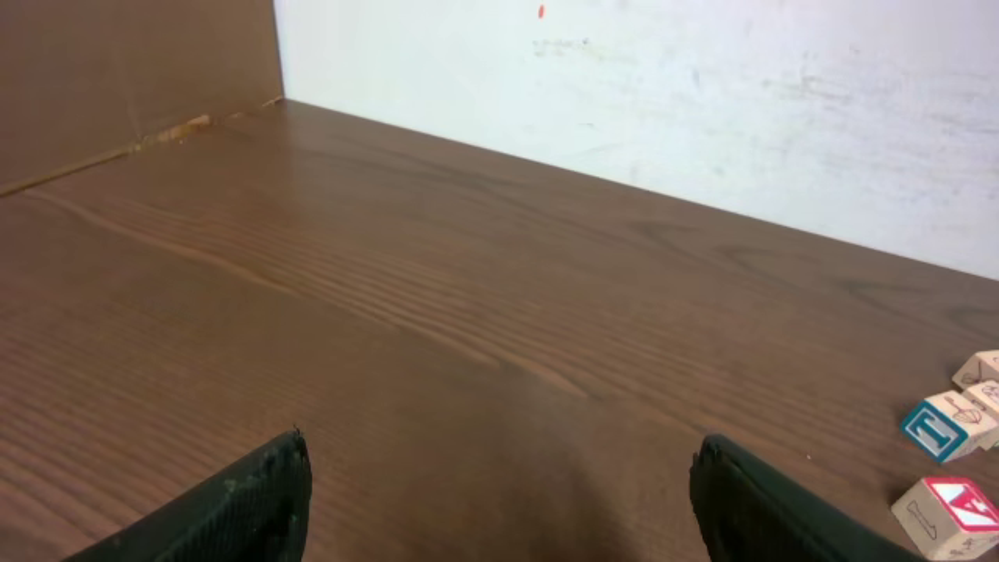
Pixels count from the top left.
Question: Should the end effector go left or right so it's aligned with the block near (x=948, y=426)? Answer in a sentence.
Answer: Horizontally, the block near (x=948, y=426) is offset from the gripper to the right.

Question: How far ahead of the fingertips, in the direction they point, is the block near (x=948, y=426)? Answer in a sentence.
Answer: In the gripper's forward direction, the gap from the tips to the block near (x=948, y=426) measures 0.169 m.

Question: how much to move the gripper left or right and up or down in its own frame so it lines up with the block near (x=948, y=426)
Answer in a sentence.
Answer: It's 0.275 m right and 0.145 m down in the gripper's frame.

